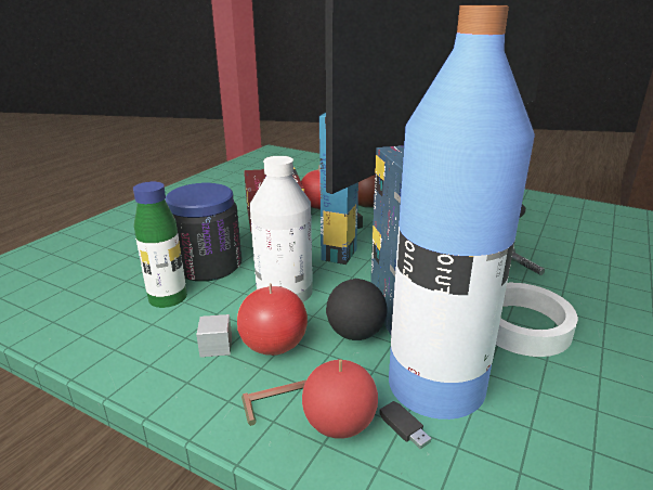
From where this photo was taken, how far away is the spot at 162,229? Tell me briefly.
0.519 metres.

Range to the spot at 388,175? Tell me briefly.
The depth is 0.460 metres.

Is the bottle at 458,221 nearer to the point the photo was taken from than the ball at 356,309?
yes

